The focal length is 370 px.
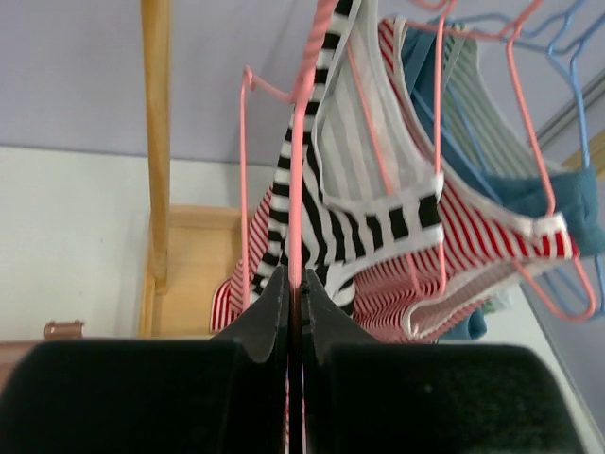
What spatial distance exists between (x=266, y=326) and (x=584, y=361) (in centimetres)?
6.6

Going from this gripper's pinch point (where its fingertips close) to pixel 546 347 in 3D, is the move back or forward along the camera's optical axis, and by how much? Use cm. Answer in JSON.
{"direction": "back", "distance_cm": 11.5}

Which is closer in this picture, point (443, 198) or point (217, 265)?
point (443, 198)

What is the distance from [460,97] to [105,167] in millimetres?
596

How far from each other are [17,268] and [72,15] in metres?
0.359

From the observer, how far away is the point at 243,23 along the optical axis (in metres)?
0.519

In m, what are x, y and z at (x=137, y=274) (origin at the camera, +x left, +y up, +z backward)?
(0.263, -0.070, -0.579)

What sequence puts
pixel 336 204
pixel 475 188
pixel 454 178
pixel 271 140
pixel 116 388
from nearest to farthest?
1. pixel 116 388
2. pixel 454 178
3. pixel 475 188
4. pixel 336 204
5. pixel 271 140

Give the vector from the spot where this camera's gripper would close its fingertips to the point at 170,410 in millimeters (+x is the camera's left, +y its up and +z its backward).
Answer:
(11, 2, 113)

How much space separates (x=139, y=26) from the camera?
0.499 meters

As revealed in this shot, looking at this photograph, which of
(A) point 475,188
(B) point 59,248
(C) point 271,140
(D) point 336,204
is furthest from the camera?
(C) point 271,140

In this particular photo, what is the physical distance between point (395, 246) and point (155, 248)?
0.297 meters

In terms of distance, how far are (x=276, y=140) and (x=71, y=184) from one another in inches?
14.71

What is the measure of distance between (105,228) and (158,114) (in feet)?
1.278

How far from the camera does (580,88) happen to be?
747 mm

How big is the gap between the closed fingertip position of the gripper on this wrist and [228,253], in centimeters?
50.7

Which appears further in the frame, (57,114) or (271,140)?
(271,140)

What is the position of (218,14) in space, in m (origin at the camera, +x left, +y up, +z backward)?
(0.117, 0.297, -0.503)

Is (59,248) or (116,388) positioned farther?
(59,248)

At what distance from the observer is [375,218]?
1.155 feet

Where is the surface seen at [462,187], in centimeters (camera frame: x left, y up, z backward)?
(-14.2, 3.8, -32.8)

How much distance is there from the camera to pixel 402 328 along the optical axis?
0.383 m

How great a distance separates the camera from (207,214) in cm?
62.5

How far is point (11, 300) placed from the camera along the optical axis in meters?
0.507

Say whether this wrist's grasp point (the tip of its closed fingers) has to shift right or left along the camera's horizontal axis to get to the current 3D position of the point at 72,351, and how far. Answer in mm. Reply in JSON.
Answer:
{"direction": "left", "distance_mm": 19}

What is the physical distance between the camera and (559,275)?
804 mm

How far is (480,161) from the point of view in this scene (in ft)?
1.299
